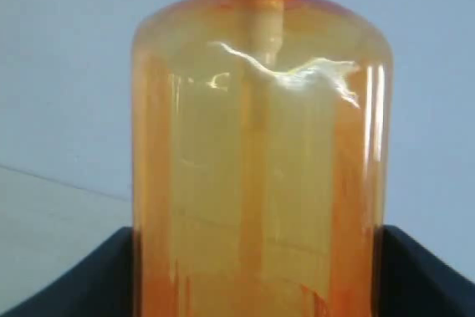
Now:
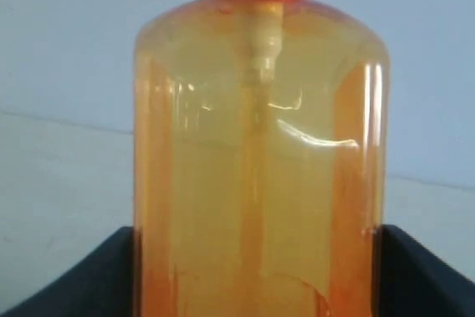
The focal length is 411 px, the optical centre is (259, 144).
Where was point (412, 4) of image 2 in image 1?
[399, 148]
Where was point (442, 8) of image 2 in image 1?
[423, 153]
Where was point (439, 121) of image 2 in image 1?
[421, 235]
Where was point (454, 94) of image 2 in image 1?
[434, 216]
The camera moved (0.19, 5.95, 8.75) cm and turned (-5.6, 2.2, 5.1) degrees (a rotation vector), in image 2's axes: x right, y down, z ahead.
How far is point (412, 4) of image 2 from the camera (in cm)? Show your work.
In image 1: (399, 148)
Lens distortion: small
Without the rotation = (399, 148) rotated by (5.6, -2.2, -5.1) degrees = (380, 96)
Parallax in y = 96 - 4 = 92 px
Pixels from centre = 96 - 144 = -48 px
Depth = (focal length * move down - pixels from centre * move ahead) / parallax = (411 * 5.95 - (-48) * 8.75) / 92 = (2445.45 - (-420)) / 92 = 2865.45 / 92 = 31.1 cm
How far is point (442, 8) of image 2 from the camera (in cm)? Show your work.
In image 1: (423, 153)
Lens distortion: small
Without the rotation = (423, 153) rotated by (5.6, -2.2, -5.1) degrees = (404, 99)
Parallax in y = 99 - 8 = 91 px
Pixels from centre = 99 - 144 = -45 px
Depth = (focal length * move down - pixels from centre * move ahead) / parallax = (411 * 5.95 - (-45) * 8.75) / 91 = (2445.45 - (-393.75)) / 91 = 2839.2 / 91 = 31.2 cm
